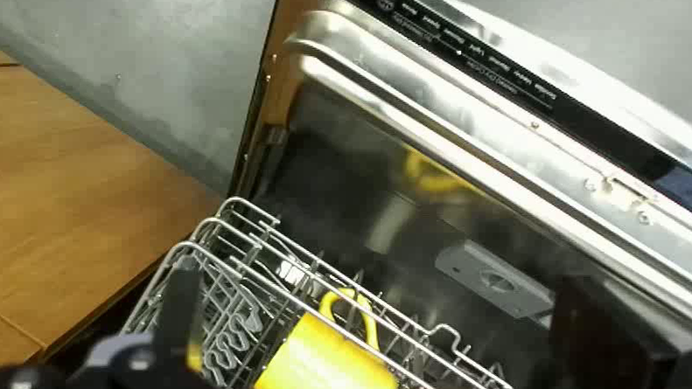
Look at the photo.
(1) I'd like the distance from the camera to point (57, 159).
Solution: 89.6 cm
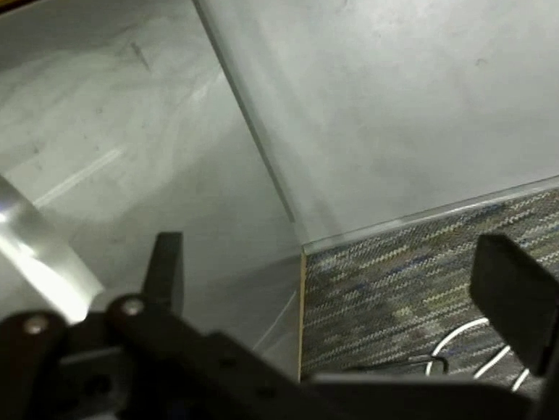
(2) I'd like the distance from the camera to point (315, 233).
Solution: 125.3 cm
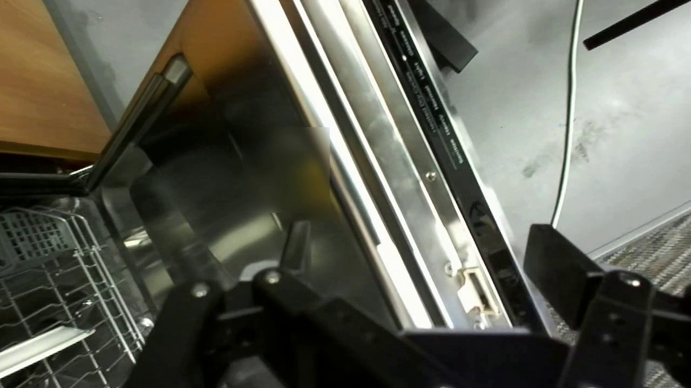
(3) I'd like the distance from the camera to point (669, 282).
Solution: 104.3 cm
